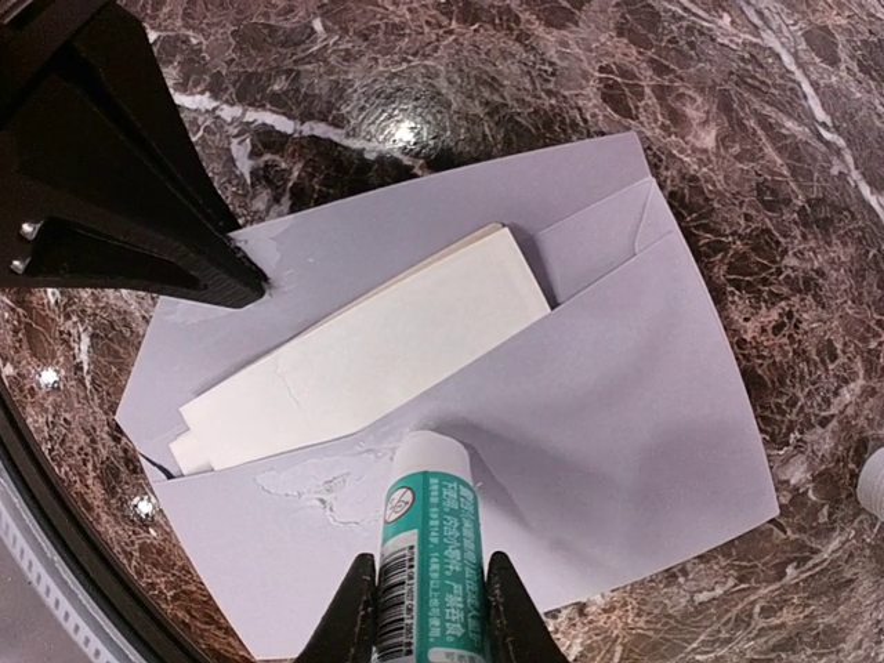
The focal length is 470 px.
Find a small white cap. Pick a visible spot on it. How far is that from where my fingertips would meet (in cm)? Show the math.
Where the fingertips would meet: at (430, 572), depth ≈ 9.4 cm
Small white cap: at (424, 452), depth ≈ 11.2 cm
Ahead = object depth − fingertip depth = 11.2 − 9.4 = 1.8 cm
Right of the fingertips ≈ -0.1 cm
Down from the fingertips ≈ -2.3 cm
Straight-line distance = √(ahead² + right² + down²) = √(1.8² + (-0.1)² + (-2.3)²) = 2.9 cm
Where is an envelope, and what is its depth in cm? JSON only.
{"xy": [605, 427], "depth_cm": 12.8}
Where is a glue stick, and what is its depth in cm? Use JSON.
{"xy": [431, 586], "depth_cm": 7.7}
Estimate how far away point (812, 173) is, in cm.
11.0
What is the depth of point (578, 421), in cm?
12.9
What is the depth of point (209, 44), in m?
0.157
